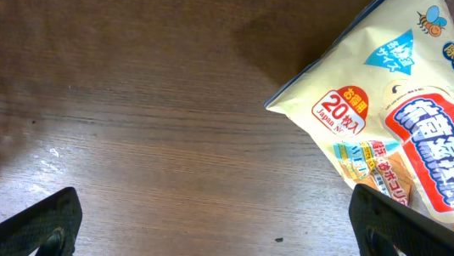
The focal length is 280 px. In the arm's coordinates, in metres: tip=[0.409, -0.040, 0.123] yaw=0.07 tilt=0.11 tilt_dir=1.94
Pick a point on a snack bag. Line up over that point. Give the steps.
Snack bag: at (383, 101)
Spot straight below the gripper: (221, 88)
Offset right in the image ~ 0.102 m
Offset up in the image ~ 0.008 m (as if seen from straight overhead; perspective puts the point's pixel below the landing spot)
Image right, in the arm's axes = (cos(yaw), sin(yaw)) = (cos(0.07), sin(0.07)) = (0.998, 0.070)
Image up, in the arm's axes = (-sin(yaw), cos(yaw)) = (-0.070, 0.998)
Move = offset right * image right + offset up * image up = 0.102 * (0.998, 0.070) + 0.008 * (-0.070, 0.998) = (0.101, 0.015) m
Goal = tip + move = (0.409, -0.040) + (0.101, 0.015) = (0.510, -0.025) m
Length of the move = sqrt(0.101**2 + 0.015**2) = 0.102 m
Lined up already (within 0.02 m)? 0.102 >= 0.02, so no
